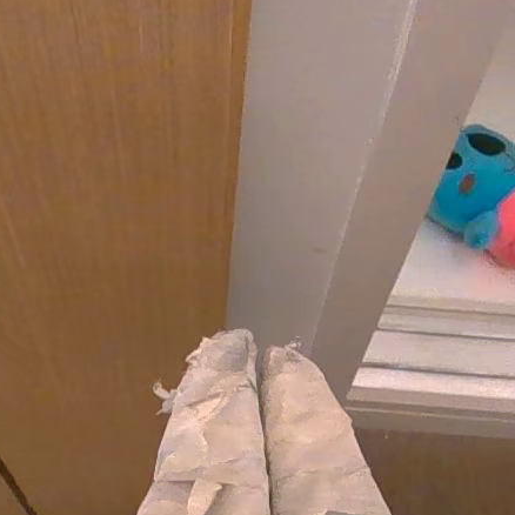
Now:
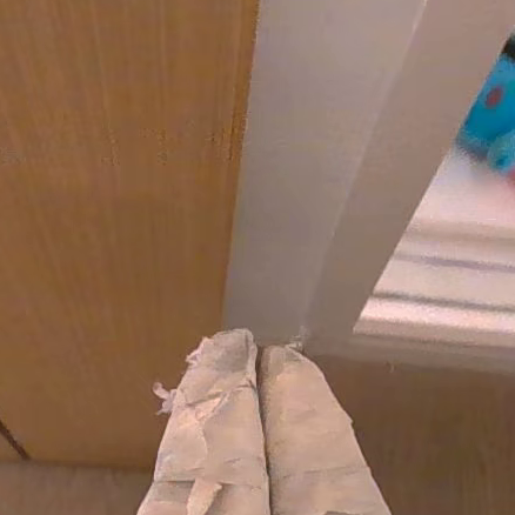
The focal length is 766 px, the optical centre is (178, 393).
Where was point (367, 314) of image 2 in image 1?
[360, 382]
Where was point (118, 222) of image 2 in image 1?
[129, 277]
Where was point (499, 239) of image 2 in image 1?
[480, 312]
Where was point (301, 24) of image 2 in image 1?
[284, 115]
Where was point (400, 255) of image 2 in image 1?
[387, 327]
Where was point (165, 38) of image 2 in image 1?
[168, 117]
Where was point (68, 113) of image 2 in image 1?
[89, 180]
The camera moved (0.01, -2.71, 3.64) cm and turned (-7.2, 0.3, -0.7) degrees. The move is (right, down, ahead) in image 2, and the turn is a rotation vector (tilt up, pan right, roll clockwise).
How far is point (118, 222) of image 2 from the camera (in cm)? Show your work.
In image 1: (129, 277)
Lens distortion: small
Without the rotation = (129, 277) rotated by (7.2, -0.3, 0.7) degrees = (126, 175)
Shift in y = 175 - 222 = -47 px
Pixels from centre = 175 - 393 = -218 px
Depth = (focal length * move down - pixels from centre * move ahead) / shift = (766 * (-2.71) - (-218) * 3.64) / (-47) = (-2075.86 - (-793.52)) / (-47) = -1282.34 / (-47) = 27.3 cm
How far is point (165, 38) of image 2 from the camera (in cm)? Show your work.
In image 1: (168, 117)
Lens distortion: small
Without the rotation = (168, 117) rotated by (7.2, -0.3, 0.7) degrees = (167, 2)
Shift in y = 2 - 38 = -36 px
Pixels from centre = 2 - 393 = -391 px
Depth = (focal length * move down - pixels from centre * move ahead) / shift = (766 * (-2.71) - (-391) * 3.64) / (-36) = (-2075.86 - (-1423.24)) / (-36) = -652.62 / (-36) = 18.1 cm
